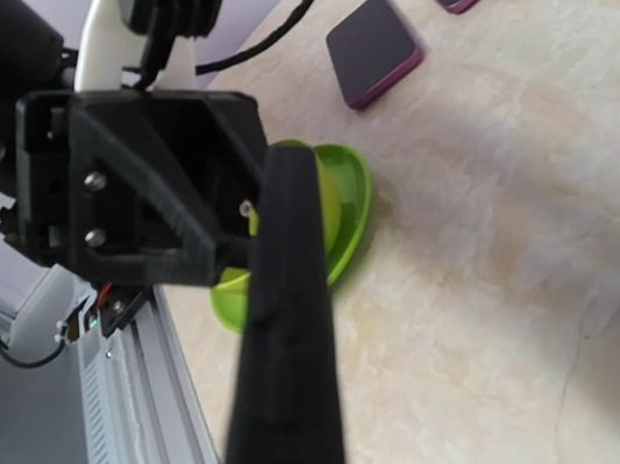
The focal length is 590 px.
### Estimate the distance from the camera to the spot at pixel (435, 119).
38.6 cm

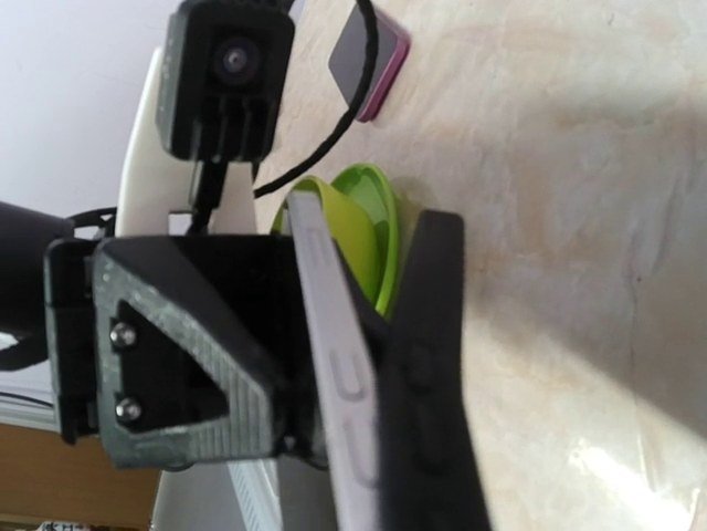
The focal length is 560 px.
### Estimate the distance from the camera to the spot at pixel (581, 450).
18.8 cm

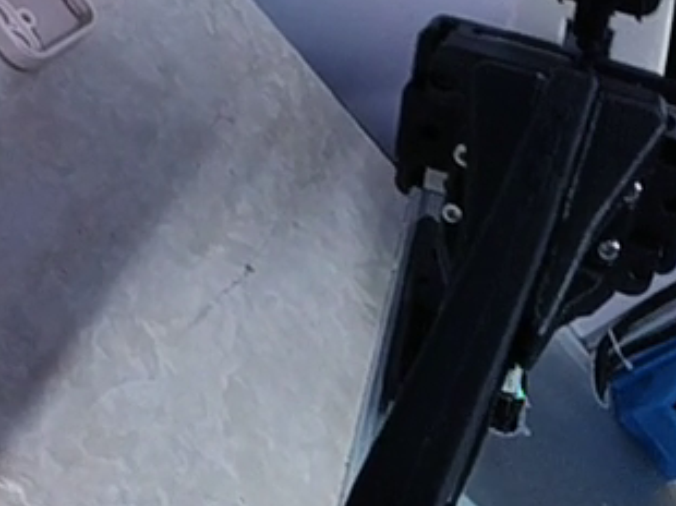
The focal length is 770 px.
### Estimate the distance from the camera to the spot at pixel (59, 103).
33.8 cm

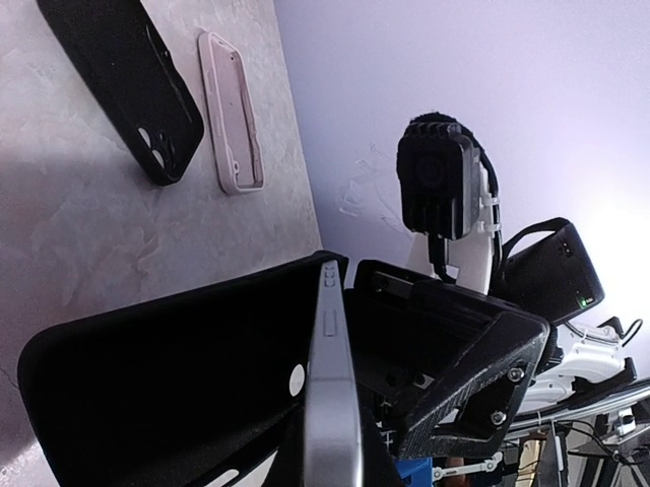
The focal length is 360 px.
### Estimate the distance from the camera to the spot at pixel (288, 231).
42.2 cm

